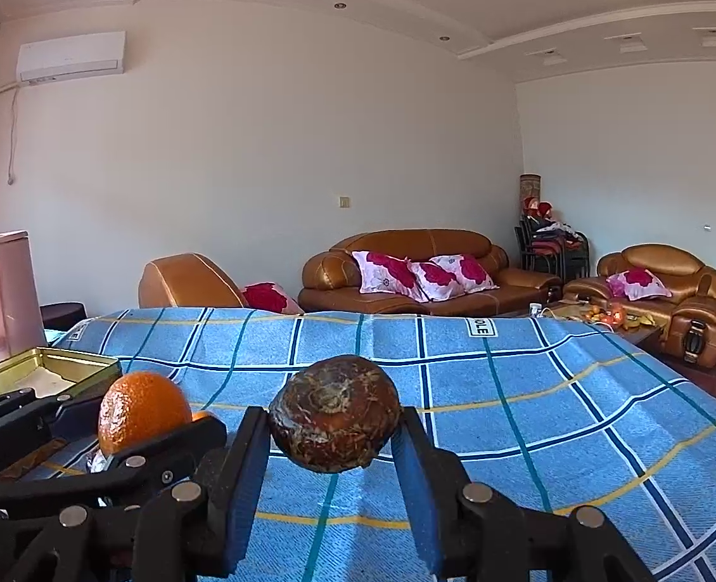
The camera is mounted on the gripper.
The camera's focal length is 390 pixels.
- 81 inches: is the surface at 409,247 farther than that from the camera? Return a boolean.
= true
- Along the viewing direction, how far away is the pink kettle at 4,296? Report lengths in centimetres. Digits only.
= 41.4
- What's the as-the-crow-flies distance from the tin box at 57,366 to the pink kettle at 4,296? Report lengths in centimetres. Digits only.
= 16.2
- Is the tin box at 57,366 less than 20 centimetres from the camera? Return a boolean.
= false
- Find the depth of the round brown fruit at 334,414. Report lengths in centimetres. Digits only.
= 10.3
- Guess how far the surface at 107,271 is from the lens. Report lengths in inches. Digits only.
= 87.0
